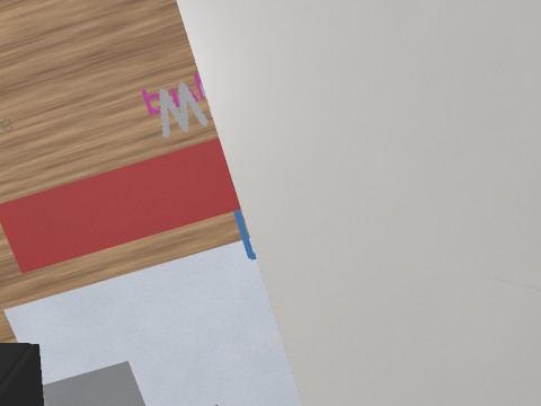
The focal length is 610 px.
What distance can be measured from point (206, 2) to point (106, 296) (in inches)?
3.93

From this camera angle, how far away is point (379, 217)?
20.4 centimetres

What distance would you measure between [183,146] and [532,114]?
11.0 cm

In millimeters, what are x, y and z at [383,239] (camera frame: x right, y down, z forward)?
(37, 12, 206)

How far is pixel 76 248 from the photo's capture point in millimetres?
198

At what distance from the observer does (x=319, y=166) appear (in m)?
0.20

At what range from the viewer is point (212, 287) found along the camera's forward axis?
205mm

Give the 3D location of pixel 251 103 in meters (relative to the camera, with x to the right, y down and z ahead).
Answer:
(-0.006, -0.031, 0.190)

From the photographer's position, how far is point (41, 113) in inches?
7.28

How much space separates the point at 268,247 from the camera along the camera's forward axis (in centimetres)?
20.3

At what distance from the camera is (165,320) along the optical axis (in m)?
0.21

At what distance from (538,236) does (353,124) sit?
74mm

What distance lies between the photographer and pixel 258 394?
0.22 meters

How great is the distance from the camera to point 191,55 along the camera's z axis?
0.604ft

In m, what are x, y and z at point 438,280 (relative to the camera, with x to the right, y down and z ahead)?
(0.057, 0.026, 0.211)

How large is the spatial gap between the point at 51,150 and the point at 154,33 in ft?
0.16

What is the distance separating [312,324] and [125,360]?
0.07 m
